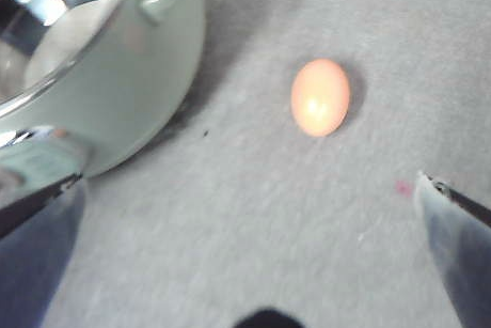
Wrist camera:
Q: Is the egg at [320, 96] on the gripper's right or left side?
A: Right
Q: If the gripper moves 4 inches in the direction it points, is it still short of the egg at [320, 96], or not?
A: Yes
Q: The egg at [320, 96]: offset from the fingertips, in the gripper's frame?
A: Right by 1.6 inches / down by 2.1 inches / forward by 7.9 inches
